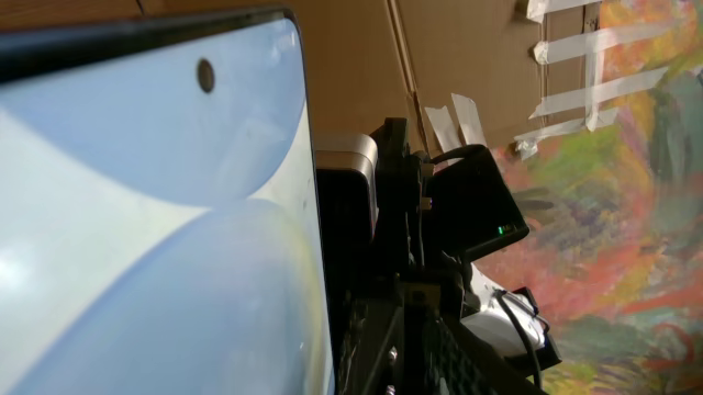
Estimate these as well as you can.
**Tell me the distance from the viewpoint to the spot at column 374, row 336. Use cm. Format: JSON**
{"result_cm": 13}

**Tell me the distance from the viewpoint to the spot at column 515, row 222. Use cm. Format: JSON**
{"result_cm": 22}

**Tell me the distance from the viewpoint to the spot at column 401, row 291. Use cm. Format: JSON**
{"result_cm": 16}

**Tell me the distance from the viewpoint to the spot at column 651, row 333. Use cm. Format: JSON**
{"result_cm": 152}

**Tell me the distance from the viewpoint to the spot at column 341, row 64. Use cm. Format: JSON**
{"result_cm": 80}

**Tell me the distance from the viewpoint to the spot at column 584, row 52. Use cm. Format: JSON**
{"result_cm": 82}

